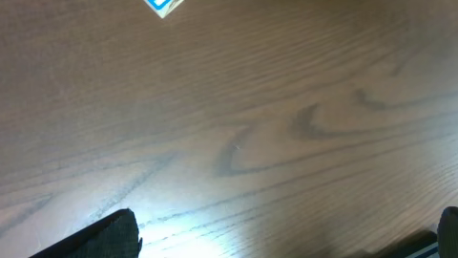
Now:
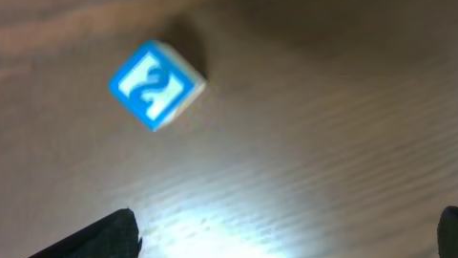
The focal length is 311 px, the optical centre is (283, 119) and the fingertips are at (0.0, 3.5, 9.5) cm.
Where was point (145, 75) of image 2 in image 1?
out of view
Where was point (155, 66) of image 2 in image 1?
out of view
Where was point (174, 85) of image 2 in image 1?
out of view
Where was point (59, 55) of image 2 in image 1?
out of view
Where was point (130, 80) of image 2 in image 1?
out of view
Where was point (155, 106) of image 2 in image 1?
out of view
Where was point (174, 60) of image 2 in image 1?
out of view
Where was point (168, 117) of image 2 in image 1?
[166, 6]
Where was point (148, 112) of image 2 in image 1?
[156, 1]
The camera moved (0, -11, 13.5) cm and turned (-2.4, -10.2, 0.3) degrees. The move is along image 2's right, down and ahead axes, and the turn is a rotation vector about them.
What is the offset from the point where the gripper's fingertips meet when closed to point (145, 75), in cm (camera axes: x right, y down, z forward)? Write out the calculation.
Match in image 1: out of view, so can't triangulate
Depth ≈ 14.0 cm
Right of the camera = (x - centre x) × depth / focal length = (145 - 283) × 14.0 / 311 = -6.2 cm
Down from the camera = (y - centre y) × depth / focal length = (75 - 119) × 14.0 / 311 = -2.0 cm
Offset = (right, down, depth) - fingertips = (-6.2, -2.0, 14.0) - (0.0, 3.5, 9.5) = (-6.2, -5.5, 4.5) cm
Between the fingers? no
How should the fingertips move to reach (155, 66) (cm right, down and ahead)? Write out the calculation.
Match in image 1: out of view, so can't triangulate
Depth ≈ 14.0 cm
Right of the camera = (x - centre x) × depth / focal length = (155 - 283) × 14.0 / 311 = -5.8 cm
Down from the camera = (y - centre y) × depth / focal length = (66 - 119) × 14.0 / 311 = -2.4 cm
Offset = (right, down, depth) - fingertips = (-5.8, -2.4, 14.0) - (0.0, 3.5, 9.5) = (-5.8, -5.9, 4.5) cm
Between the fingers? no
